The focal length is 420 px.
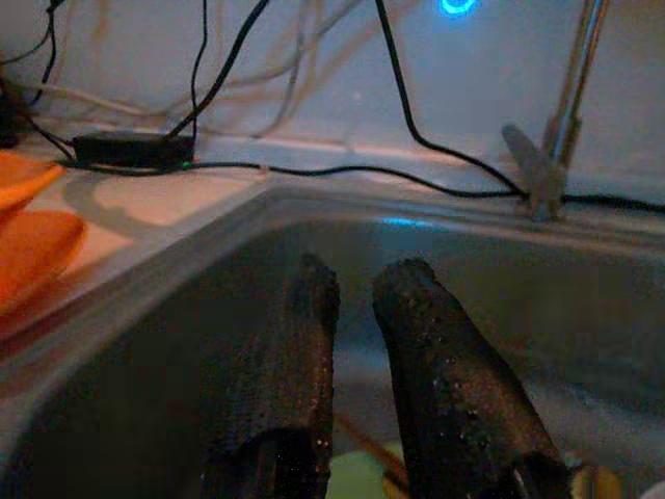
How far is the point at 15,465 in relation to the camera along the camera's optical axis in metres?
0.142

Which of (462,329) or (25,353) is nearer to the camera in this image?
(462,329)

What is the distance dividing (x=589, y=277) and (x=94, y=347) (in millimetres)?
351

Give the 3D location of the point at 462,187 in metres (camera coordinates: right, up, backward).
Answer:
(0.133, 0.058, -0.414)

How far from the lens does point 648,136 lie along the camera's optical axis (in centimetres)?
36.8

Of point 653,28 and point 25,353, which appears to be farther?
point 653,28

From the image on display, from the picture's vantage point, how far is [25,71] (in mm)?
547

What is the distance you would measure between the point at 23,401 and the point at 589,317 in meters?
0.382

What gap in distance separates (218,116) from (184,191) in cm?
12.6

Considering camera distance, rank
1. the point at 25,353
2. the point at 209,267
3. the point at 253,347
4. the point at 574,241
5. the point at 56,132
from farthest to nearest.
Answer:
the point at 56,132, the point at 574,241, the point at 209,267, the point at 25,353, the point at 253,347

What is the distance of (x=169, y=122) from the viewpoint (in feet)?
1.640

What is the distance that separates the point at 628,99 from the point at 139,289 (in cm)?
42.1

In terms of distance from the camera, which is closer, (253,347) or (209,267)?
(253,347)

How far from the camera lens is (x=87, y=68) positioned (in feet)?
1.688

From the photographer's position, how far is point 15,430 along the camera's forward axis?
14.8cm

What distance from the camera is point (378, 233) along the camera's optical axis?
371 millimetres

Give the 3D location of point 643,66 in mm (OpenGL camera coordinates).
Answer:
(265, 152, -347)

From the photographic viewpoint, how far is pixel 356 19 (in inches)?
15.61

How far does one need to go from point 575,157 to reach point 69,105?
0.607 metres

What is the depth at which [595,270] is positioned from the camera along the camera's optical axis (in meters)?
0.331

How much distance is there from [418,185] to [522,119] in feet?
0.374

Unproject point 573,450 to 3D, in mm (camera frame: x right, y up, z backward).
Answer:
(205, -173, -347)

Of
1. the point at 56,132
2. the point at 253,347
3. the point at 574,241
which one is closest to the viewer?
the point at 253,347
